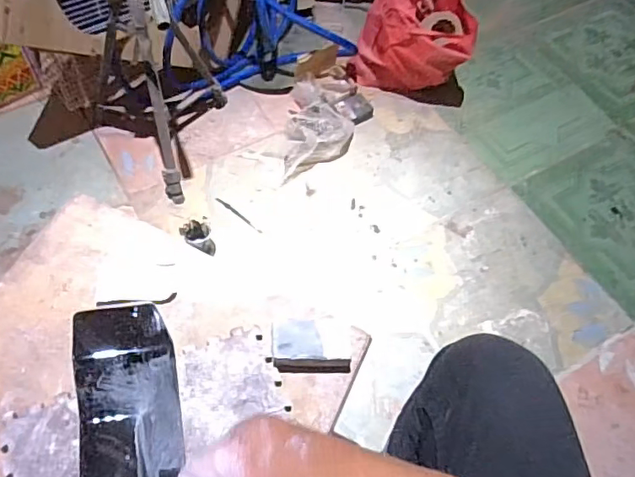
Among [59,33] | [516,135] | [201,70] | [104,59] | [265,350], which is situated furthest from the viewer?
[516,135]

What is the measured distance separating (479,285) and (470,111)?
0.49 metres

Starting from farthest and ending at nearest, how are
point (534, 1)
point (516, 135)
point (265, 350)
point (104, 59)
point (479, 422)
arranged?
point (534, 1), point (516, 135), point (104, 59), point (265, 350), point (479, 422)

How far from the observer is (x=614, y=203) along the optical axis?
130.1 cm

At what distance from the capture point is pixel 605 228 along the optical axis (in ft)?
4.17

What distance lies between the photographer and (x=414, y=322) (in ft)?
3.65

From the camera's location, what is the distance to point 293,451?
22.6cm

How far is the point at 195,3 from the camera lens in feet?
3.91

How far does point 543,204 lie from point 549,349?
348 millimetres

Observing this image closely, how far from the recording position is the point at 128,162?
122.9 cm

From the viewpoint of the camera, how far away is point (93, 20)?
1.09 m

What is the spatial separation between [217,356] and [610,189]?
109.5cm

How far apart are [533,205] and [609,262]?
7.85 inches

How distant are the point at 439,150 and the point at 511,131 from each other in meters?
0.20

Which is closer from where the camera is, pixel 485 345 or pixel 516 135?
pixel 485 345

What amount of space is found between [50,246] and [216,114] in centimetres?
72.2

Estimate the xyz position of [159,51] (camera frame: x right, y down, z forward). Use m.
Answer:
(-0.340, -0.400, 1.127)

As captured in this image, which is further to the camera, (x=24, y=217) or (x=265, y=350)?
(x=24, y=217)

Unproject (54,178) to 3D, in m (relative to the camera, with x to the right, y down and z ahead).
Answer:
(-0.605, -0.137, 1.190)

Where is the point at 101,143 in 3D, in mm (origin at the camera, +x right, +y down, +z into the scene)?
(-519, -228, 1250)

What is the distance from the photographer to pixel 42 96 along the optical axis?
129.4 cm

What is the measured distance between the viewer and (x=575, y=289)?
117.2cm

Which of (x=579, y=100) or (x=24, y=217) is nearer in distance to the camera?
(x=24, y=217)
